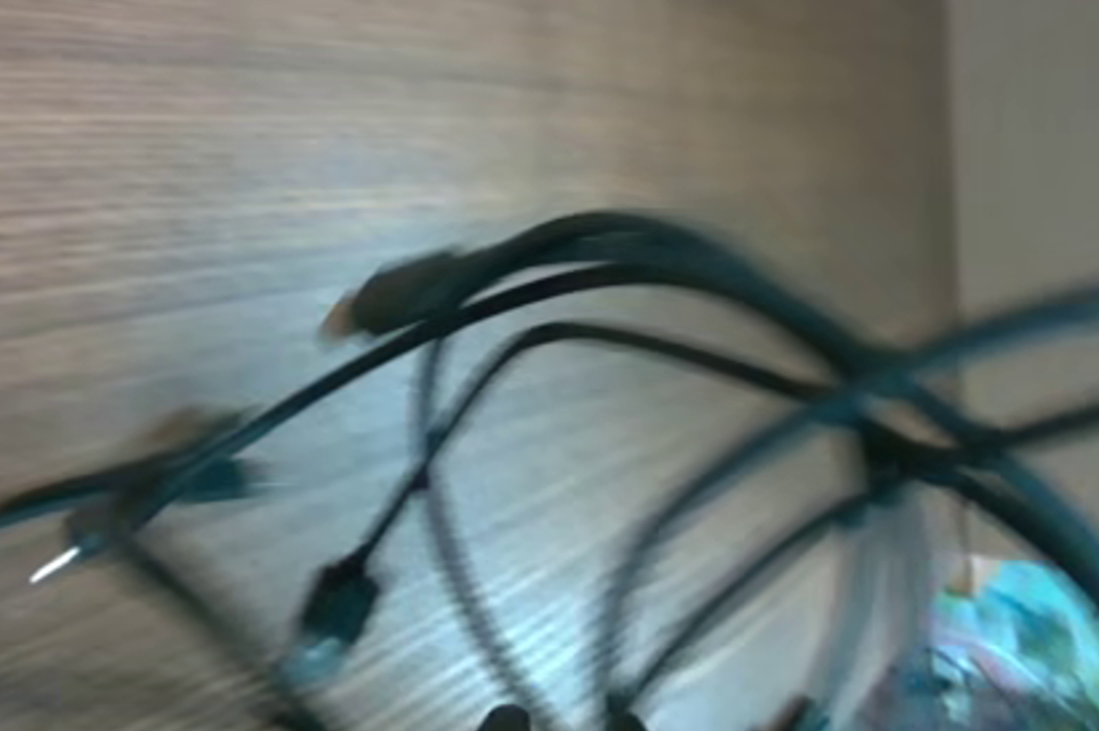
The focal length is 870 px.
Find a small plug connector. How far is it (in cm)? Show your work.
Position in the image: (345, 588)
Endpoints: (300, 684), (361, 562)
Apparent size = sqrt((361 - 300)**2 + (684 - 562)**2) = 136 px
True size ~ 4.5 cm
Depth = focal length * true size / apparent size = 870 * 4.5 / 136 = 28.8 cm
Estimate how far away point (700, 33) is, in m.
0.457
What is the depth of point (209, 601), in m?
0.262
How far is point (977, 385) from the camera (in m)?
0.844
